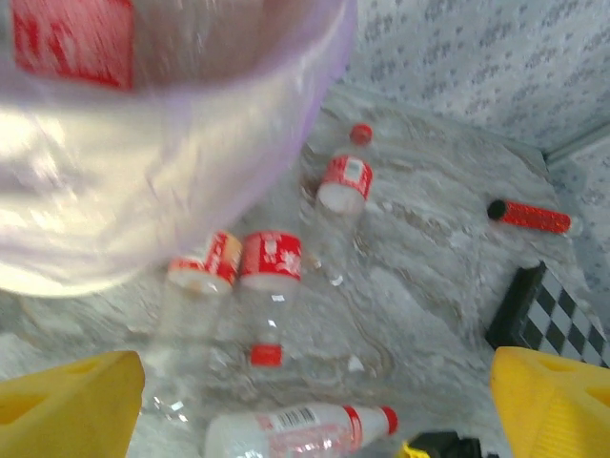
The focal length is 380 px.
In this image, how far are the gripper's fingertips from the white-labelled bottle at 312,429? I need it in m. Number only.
0.281
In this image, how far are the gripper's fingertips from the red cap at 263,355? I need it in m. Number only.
0.272
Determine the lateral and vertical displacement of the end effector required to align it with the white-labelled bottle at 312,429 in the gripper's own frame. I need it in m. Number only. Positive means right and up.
[-0.001, -0.234]
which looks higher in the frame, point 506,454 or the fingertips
the fingertips
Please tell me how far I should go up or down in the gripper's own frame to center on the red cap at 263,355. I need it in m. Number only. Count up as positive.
-0.184
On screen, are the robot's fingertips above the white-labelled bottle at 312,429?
yes
